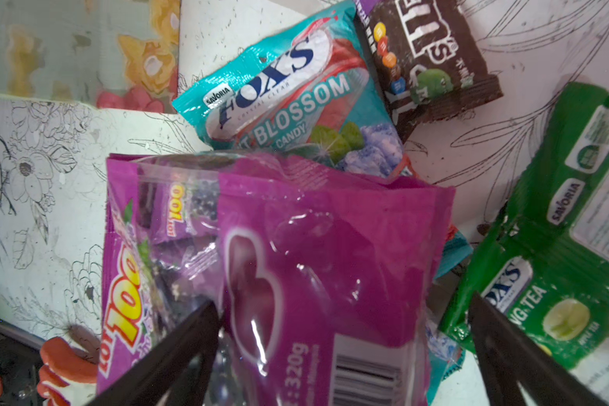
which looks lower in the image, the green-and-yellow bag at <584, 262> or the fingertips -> the fingertips
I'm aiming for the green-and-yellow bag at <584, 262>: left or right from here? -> right
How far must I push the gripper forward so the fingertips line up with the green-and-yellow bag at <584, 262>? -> 0.021 metres
